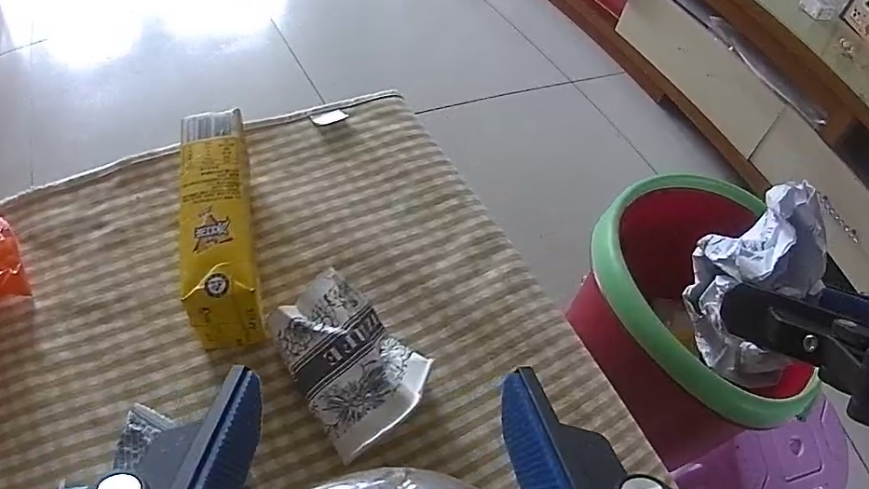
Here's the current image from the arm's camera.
Question: Facing the same way as the lens, would the bin at <624, 304> be off to your left or right?
(A) left
(B) right
Answer: B

Question: Under the convention that brightness falls off with distance from the lens in a depth image, which object shows up more dimly, the crushed paper cup or the paper ball?
(A) the paper ball
(B) the crushed paper cup
Answer: B

Question: Of the crushed paper cup or the paper ball, which one would someone be wrong to call the one on the left in this photo?
(A) the crushed paper cup
(B) the paper ball
Answer: B

Question: In a Ken Burns effect going from the crushed paper cup to the paper ball, does the view drift right or left?
(A) right
(B) left
Answer: A

